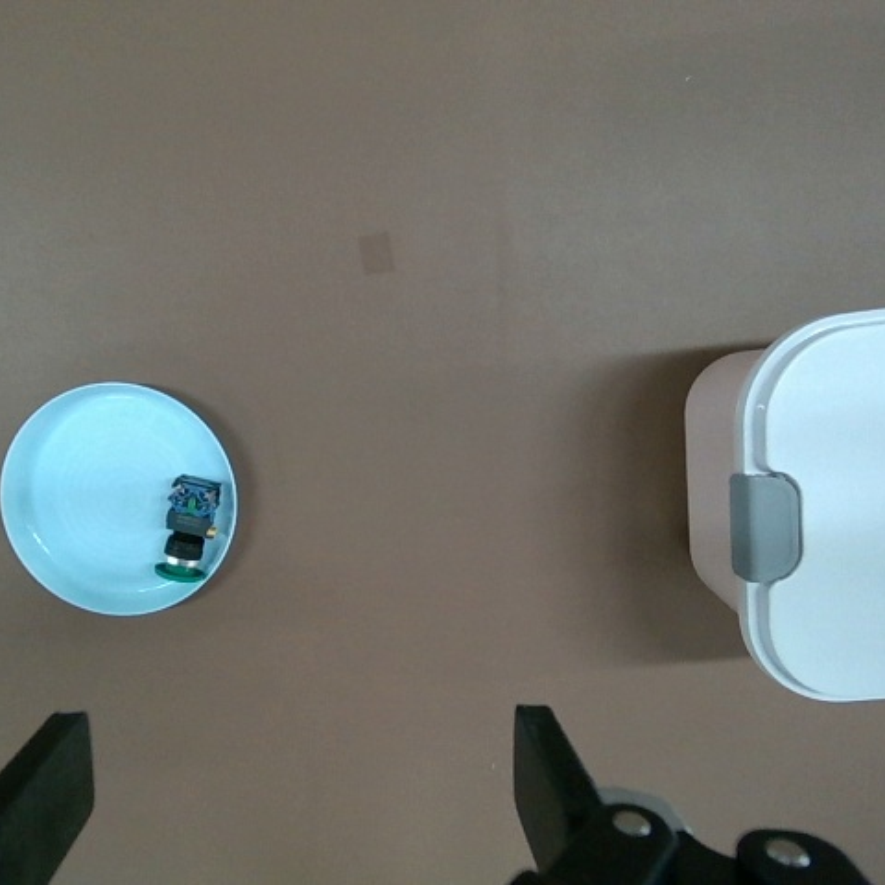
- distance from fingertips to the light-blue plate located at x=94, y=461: 44.8 centimetres
